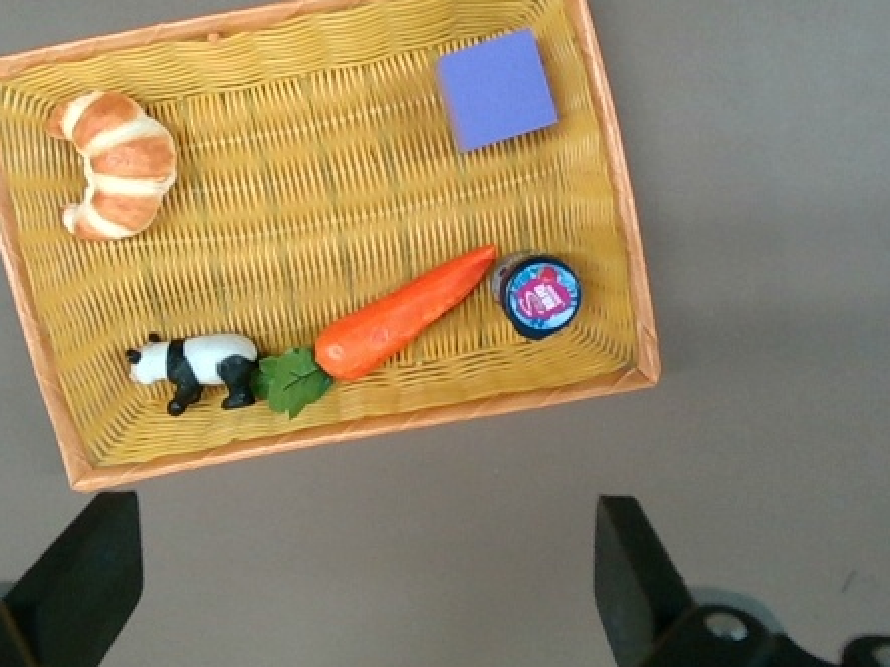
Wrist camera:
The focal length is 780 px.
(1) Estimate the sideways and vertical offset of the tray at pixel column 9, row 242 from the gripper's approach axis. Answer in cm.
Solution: 25.1cm left, 3.7cm up
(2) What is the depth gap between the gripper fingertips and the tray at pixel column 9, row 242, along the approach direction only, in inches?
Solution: about 13.2in
